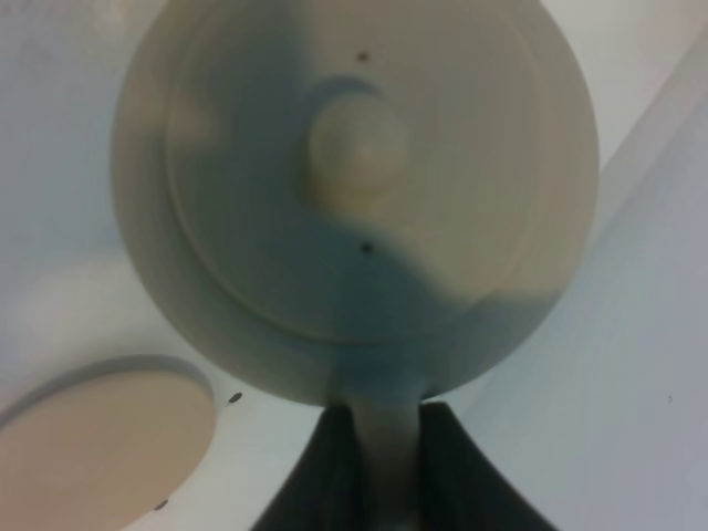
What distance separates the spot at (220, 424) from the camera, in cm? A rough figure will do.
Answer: 35 centimetres
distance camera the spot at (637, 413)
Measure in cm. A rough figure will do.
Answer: 43 centimetres
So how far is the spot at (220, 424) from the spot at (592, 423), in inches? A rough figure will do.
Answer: 10 inches
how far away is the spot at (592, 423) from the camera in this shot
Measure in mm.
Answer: 441 millimetres
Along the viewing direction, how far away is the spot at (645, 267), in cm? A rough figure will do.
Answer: 43 centimetres
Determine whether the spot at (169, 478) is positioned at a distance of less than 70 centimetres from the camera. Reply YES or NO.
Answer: YES
